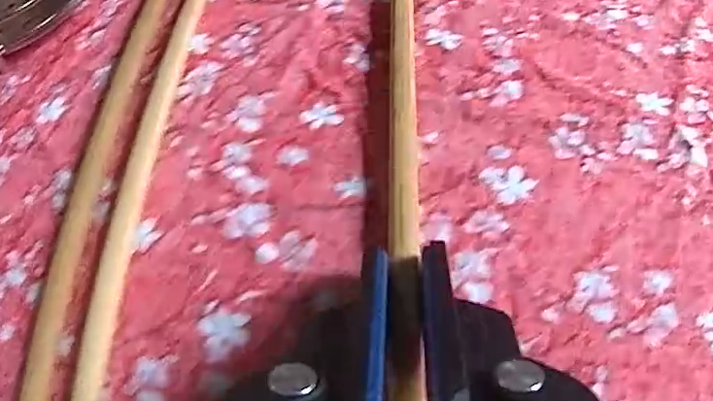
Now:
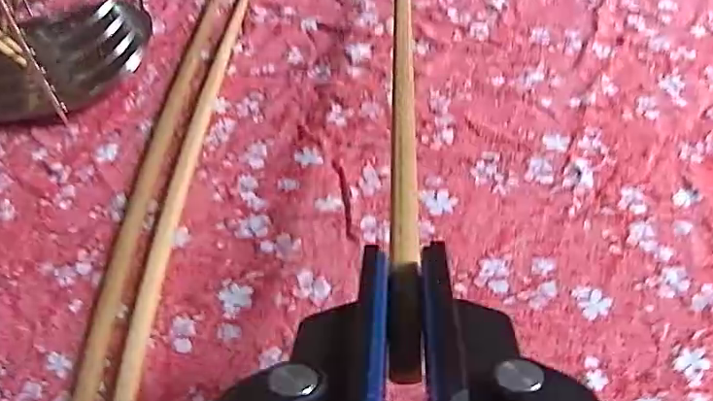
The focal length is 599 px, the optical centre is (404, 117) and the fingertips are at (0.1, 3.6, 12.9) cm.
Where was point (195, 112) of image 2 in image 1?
[166, 52]
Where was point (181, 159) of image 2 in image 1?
[145, 118]
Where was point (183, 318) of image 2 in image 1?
[149, 359]
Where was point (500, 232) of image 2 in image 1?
[598, 226]
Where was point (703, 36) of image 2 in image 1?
out of view
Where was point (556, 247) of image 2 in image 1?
[669, 248]
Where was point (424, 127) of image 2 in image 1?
[480, 77]
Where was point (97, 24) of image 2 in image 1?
out of view
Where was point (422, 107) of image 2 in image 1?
[471, 50]
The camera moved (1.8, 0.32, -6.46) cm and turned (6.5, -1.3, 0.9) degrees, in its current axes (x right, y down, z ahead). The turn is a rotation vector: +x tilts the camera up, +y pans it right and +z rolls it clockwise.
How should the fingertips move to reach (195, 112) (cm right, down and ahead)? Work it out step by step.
Same point in image 1: (166, 52)
Lens distortion: too large to triangulate
Depth ≈ 23.9 cm
Right of the camera ≈ -8.7 cm
Down from the camera ≈ -0.2 cm
From the fingertips = (right, down, depth) − fingertips = (-8.7, -0.2, 23.9) − (0.1, 3.6, 12.9) = (-8.8, -3.8, 11.0) cm
Between the fingers? no
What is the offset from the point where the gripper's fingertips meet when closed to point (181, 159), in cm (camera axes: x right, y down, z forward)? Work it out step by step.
Same point in image 1: (145, 118)
Lens distortion: large, but it has little effect on this depth
With the camera's turn undone = (145, 118) rotated by (-6.5, 1.3, -0.9) degrees = (160, 190)
Disparity in y = 190 − 159 = 31 px
Pixels from centre = 190 − 117 = 73 px
Depth = (focal length × move down − pixels from centre × move ahead) / disparity = (599 × 0.32 − 73 × (-6.46)) / 31 = (191.68 − (-471.58)) / 31 = 663.26 / 31 = 21.4 cm
Right of the camera ≈ -8.4 cm
Down from the camera ≈ 1.6 cm
From the fingertips = (right, down, depth) − fingertips = (-8.4, 1.6, 21.4) − (0.1, 3.6, 12.9) = (-8.5, -2.0, 8.5) cm
Between the fingers? no
